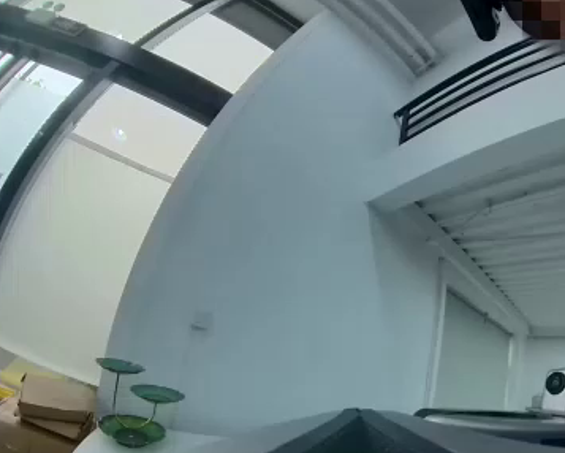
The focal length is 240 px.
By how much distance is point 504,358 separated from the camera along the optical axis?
8.823 feet

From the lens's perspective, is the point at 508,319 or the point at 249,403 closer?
the point at 249,403

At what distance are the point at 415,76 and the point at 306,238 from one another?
126.27 inches

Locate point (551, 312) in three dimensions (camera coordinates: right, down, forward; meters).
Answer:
(4.443, 1.165, 2.200)

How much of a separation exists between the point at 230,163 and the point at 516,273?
3278mm

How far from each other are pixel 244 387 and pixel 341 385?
615 mm

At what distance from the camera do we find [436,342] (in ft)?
5.553

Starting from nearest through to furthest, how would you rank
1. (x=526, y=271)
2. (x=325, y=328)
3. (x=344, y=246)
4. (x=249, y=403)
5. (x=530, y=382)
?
(x=249, y=403), (x=325, y=328), (x=344, y=246), (x=526, y=271), (x=530, y=382)

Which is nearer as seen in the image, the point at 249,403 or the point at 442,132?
the point at 249,403

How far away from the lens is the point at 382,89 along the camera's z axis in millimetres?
2487

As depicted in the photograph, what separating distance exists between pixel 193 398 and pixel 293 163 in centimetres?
143.4

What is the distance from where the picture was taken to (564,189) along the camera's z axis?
3.397ft

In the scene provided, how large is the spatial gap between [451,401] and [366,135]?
3.072 metres

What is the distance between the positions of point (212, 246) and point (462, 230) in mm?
2202

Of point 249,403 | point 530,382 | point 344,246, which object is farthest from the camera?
point 530,382

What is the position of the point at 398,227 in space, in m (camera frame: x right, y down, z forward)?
(0.965, -0.027, 1.898)

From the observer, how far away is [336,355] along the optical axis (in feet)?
4.229

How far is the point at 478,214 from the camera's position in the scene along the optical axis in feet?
5.396

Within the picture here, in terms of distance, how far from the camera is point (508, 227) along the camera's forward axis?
1606mm

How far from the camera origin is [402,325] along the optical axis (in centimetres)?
159.8

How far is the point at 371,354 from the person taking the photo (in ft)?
4.569

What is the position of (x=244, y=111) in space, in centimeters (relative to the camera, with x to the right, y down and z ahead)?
(-25.8, -72.6, 157.2)

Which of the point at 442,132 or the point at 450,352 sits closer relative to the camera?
the point at 442,132
